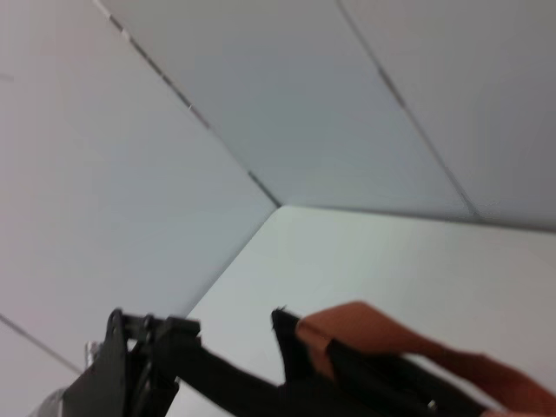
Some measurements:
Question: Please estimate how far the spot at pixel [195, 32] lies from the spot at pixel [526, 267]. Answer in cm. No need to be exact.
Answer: 45

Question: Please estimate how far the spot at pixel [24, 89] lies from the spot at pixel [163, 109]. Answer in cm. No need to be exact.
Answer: 19

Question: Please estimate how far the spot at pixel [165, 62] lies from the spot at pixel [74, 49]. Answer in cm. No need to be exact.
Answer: 12

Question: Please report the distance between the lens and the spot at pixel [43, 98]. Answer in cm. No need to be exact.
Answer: 70

